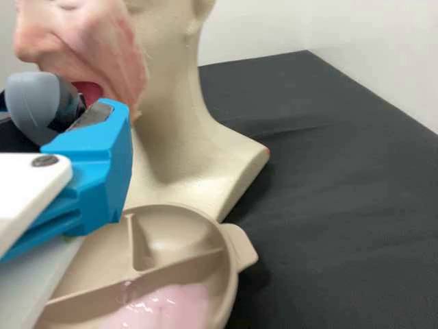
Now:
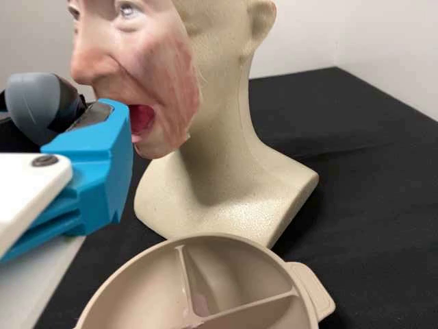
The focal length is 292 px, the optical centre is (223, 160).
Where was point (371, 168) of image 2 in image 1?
[322, 145]
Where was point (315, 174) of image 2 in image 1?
[265, 148]
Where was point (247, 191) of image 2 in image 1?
[200, 165]
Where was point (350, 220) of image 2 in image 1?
[295, 191]
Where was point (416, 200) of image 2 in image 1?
[356, 173]
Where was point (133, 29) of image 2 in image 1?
[74, 7]
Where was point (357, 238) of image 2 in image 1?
[299, 206]
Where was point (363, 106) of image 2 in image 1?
[324, 89]
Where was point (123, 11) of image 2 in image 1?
out of view
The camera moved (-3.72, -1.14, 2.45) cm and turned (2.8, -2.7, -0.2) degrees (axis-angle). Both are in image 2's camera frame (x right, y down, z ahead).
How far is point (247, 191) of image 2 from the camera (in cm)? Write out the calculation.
In image 1: (200, 165)
Lens distortion: small
Corrected for the turn = (200, 165) rotated by (-2.8, 2.7, 0.2) degrees = (214, 179)
Disparity in x = 214 - 247 = -33 px
Pixels from centre = 214 - 223 = -9 px
Depth = (focal length * move right - pixels from centre * move ahead) / disparity = (292 * (-3.72) - (-9) * 2.45) / (-33) = (-1086.24 - (-22.05)) / (-33) = -1064.19 / (-33) = 32.2 cm
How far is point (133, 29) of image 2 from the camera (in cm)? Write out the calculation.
In image 1: (74, 7)
Lens distortion: small
Corrected for the turn = (74, 7) rotated by (-2.8, 2.7, 0.2) degrees = (95, 27)
Disparity in x = 95 - 133 = -38 px
Pixels from centre = 95 - 223 = -128 px
Depth = (focal length * move right - pixels from centre * move ahead) / disparity = (292 * (-3.72) - (-128) * 2.45) / (-38) = (-1086.24 - (-313.6)) / (-38) = -772.64 / (-38) = 20.3 cm
